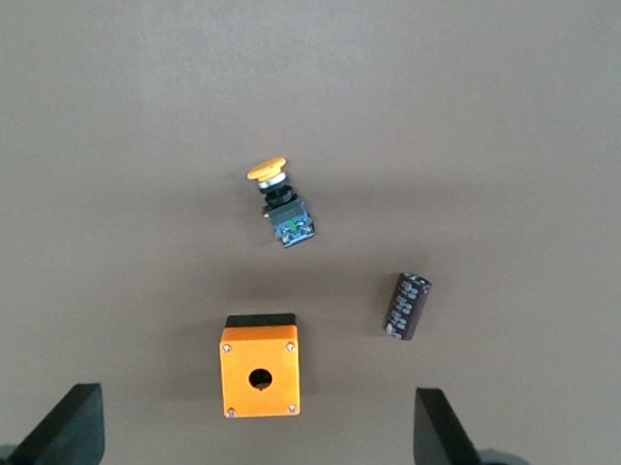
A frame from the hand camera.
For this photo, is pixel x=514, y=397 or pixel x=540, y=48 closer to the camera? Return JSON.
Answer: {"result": "pixel x=540, y=48"}
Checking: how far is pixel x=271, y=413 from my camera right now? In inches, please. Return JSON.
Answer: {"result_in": 20.1}
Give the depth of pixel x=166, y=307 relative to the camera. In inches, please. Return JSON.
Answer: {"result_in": 21.5}
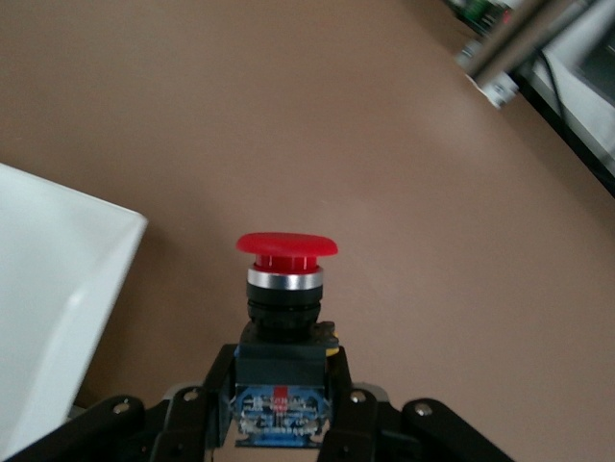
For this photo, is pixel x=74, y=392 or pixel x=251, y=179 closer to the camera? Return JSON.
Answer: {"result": "pixel x=74, y=392"}
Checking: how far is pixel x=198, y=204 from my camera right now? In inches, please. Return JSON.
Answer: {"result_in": 16.9}
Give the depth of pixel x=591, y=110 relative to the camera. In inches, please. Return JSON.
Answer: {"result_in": 16.2}
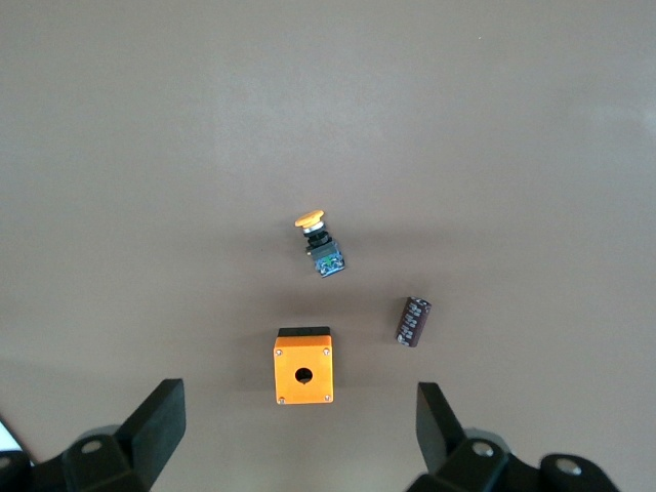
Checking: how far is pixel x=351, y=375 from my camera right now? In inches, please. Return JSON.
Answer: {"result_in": 22.3}
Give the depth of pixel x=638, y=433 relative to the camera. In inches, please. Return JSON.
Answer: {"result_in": 23.6}
